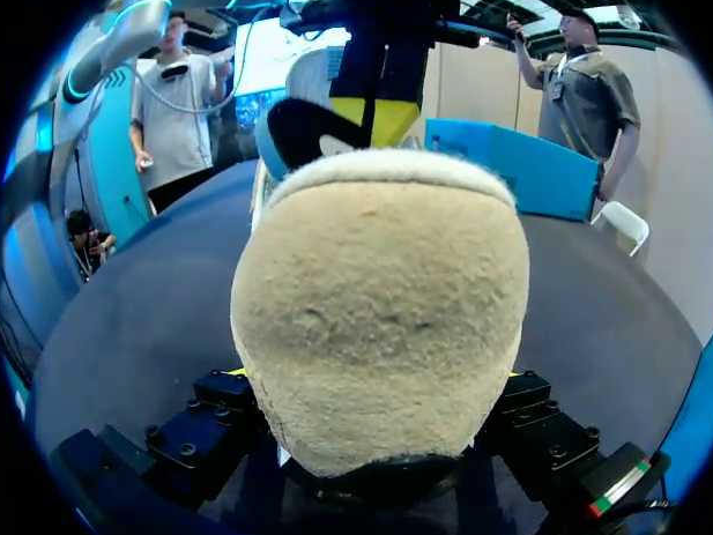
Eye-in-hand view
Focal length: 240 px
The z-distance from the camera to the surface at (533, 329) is 0.146 meters.
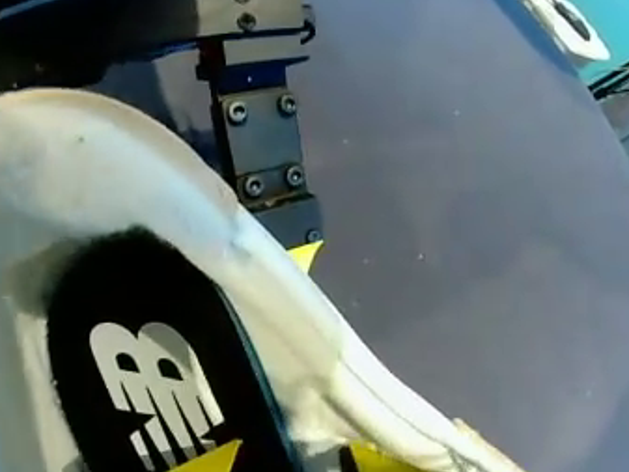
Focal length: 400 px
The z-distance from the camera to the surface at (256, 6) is 0.081 meters.
